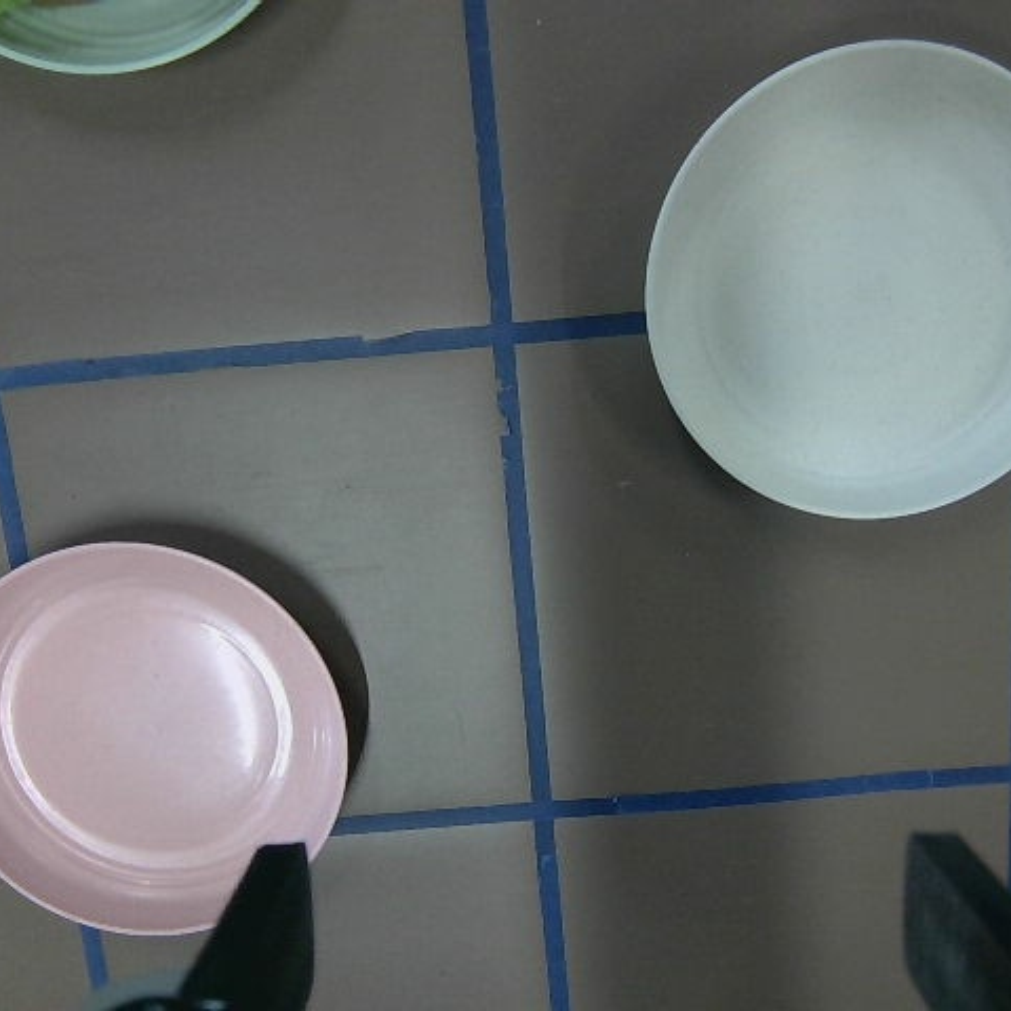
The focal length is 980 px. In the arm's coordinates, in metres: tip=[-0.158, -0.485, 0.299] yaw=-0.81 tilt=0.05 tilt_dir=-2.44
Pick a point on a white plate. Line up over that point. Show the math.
White plate: pixel (883, 264)
Where the gripper would land: (557, 523)
Gap right in the picture: about 0.148 m
Gap up in the picture: about 0.117 m
Picture right, in the arm's axes = (cos(yaw), sin(yaw)) = (cos(-0.81), sin(-0.81)) = (0.689, -0.724)
Picture up, in the arm's axes = (-sin(yaw), cos(yaw)) = (0.724, 0.689)
Move = gap right * picture right + gap up * picture up = 0.148 * (0.689, -0.724) + 0.117 * (0.724, 0.689) = (0.187, -0.027) m
Goal = tip + move = (-0.158, -0.485) + (0.187, -0.027) = (0.029, -0.512) m
Distance to move = sqrt(0.187^2 + (-0.027)^2) = 0.189 m
Lined up before the move (within 0.02 m)? 0.189 >= 0.02, so no
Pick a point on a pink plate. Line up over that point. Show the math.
Pink plate: pixel (133, 721)
Where the gripper would land: (557, 523)
Gap right in the picture: about -0.213 m
Gap up in the picture: about -0.095 m
Picture right, in the arm's axes = (cos(yaw), sin(yaw)) = (cos(-0.81), sin(-0.81)) = (0.689, -0.724)
Picture up, in the arm's axes = (-sin(yaw), cos(yaw)) = (0.724, 0.689)
Move = gap right * picture right + gap up * picture up = -0.213 * (0.689, -0.724) + (-0.095) * (0.724, 0.689) = (-0.216, 0.089) m
Goal = tip + move = (-0.158, -0.485) + (-0.216, 0.089) = (-0.374, -0.396) m
Distance to move = sqrt((-0.216)^2 + 0.089^2) = 0.234 m
Lined up before the move (within 0.02 m)? 0.234 >= 0.02, so no
